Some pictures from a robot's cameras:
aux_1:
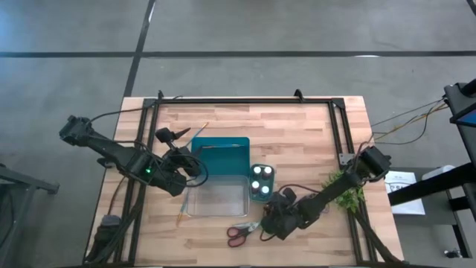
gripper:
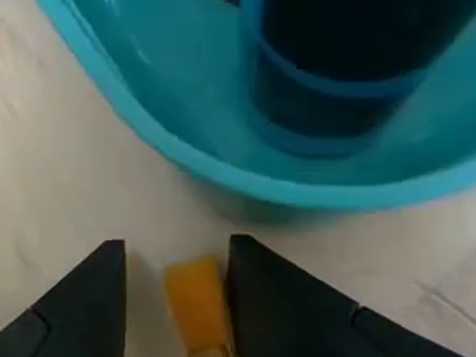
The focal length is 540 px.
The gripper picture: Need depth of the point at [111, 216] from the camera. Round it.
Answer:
About 9 centimeters
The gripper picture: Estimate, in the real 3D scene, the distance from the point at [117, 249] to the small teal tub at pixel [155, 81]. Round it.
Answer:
About 4 centimeters
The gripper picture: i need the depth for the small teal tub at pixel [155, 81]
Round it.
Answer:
About 11 centimeters
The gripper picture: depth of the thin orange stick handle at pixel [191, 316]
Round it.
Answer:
About 9 centimeters
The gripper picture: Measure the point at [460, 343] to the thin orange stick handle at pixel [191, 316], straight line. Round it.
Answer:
About 4 centimeters
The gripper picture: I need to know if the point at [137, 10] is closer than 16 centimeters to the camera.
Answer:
Yes
